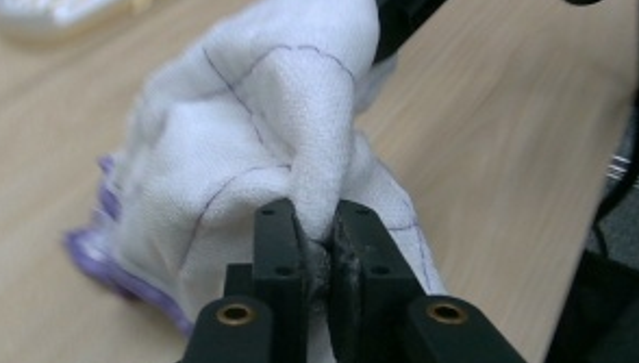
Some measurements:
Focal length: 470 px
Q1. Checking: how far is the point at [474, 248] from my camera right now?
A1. Its depth is about 22.1 centimeters.

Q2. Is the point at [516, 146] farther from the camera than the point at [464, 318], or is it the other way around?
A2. It's the point at [516, 146].

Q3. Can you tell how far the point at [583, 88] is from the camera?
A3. Close to 32.1 centimeters.

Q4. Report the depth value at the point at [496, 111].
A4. Maybe 29.2 centimeters.

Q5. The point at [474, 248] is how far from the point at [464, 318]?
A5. About 16.4 centimeters.

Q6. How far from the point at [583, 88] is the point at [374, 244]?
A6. My estimate is 29.4 centimeters.

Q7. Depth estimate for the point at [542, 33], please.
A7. Looks like 36.0 centimeters.

